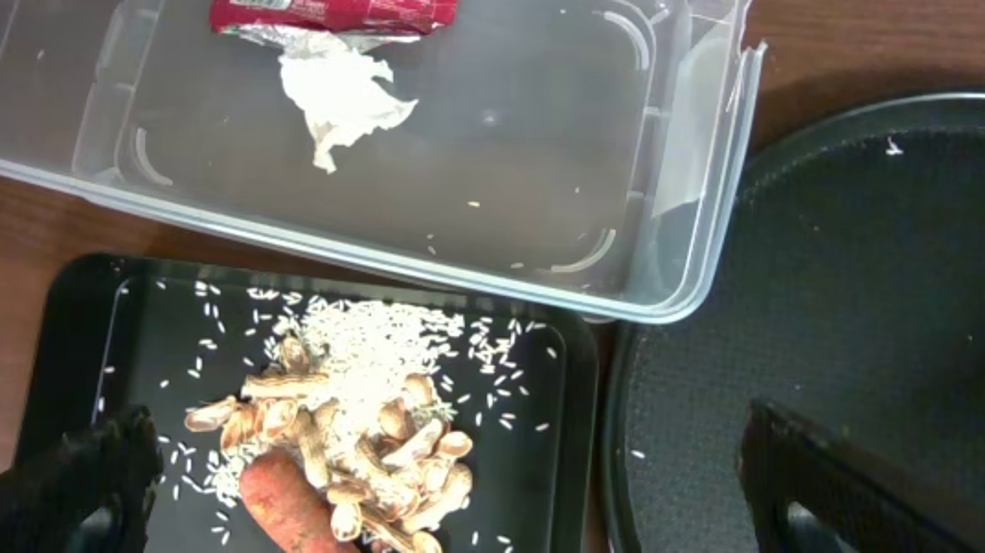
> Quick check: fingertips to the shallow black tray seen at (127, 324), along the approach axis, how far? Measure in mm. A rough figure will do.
about 201 mm
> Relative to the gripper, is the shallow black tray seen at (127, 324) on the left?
yes
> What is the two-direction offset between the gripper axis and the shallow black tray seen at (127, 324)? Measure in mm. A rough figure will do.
181 mm to the left and 124 mm down
